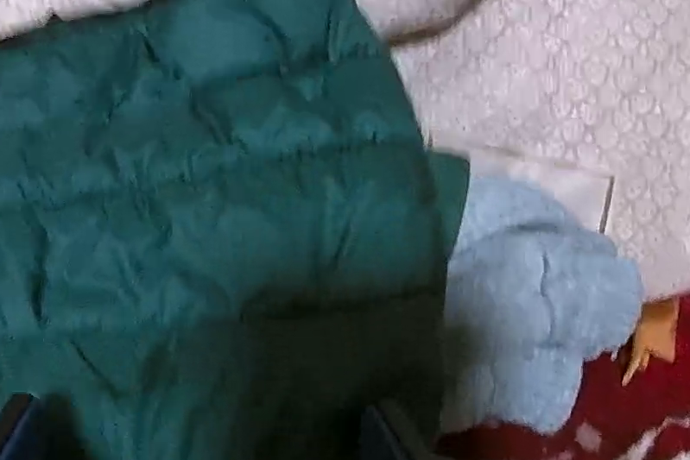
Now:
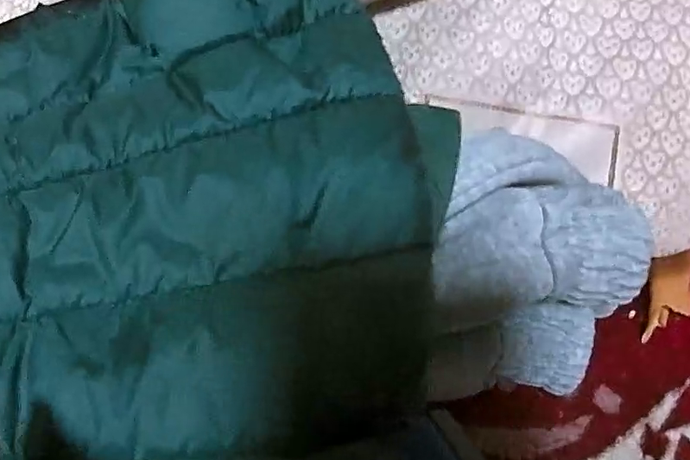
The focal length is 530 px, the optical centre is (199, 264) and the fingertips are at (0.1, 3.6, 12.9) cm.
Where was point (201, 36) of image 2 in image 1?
[226, 65]
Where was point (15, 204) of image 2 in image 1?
[31, 223]
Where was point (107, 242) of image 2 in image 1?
[129, 269]
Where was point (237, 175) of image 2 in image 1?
[262, 211]
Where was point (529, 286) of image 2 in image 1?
[527, 330]
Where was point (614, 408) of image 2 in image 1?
[594, 446]
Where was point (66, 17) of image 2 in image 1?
[85, 32]
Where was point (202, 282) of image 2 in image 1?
[226, 315]
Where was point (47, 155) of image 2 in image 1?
[66, 174]
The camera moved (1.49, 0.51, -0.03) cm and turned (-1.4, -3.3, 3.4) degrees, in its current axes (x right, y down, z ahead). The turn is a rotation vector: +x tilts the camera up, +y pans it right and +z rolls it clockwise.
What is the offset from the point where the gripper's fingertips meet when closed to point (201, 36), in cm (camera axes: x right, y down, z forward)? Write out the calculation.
Match in image 1: (226, 65)
Lens distortion: large, but it mostly cancels out here
Without the rotation = (226, 65) rotated by (1.4, 3.3, -3.4) degrees = (245, 47)
Parallax in x = 245 - 201 = 44 px
Pixels from centre = 245 - 199 = 46 px
Depth = (focal length * move right - pixels from centre * move ahead) / parallax = (530 * 1.49 - 46 * (-0.03)) / 44 = (789.7 - (-1.38)) / 44 = 791.08 / 44 = 18.0 cm
Right of the camera ≈ 0.1 cm
Down from the camera ≈ -8.3 cm
Offset = (right, down, depth) - fingertips = (0.1, -8.3, 18.0) - (0.1, 3.6, 12.9) = (0.0, -11.9, 5.1) cm
Is that point where the fingertips would close? no
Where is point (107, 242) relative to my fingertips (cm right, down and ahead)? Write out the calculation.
Match in image 1: (129, 269)
Lens distortion: small
Without the rotation = (129, 269) rotated by (1.4, 3.3, -3.4) degrees = (160, 259)
Parallax in x = 160 - 107 = 53 px
Pixels from centre = 160 - 199 = -39 px
Depth = (focal length * move right - pixels from centre * move ahead) / parallax = (530 * 1.49 - (-39) * (-0.03)) / 53 = (789.7 - 1.17) / 53 = 788.53 / 53 = 14.9 cm
Right of the camera = (x - centre x) * depth / focal length = (107 - 199) * 14.9 / 530 = -2.6 cm
Down from the camera = (y - centre y) * depth / focal length = (242 - 264) * 14.9 / 530 = -0.6 cm
Offset = (right, down, depth) - fingertips = (-2.6, -0.6, 14.9) - (0.1, 3.6, 12.9) = (-2.7, -4.2, 2.0) cm
Is that point where the fingertips would close? no
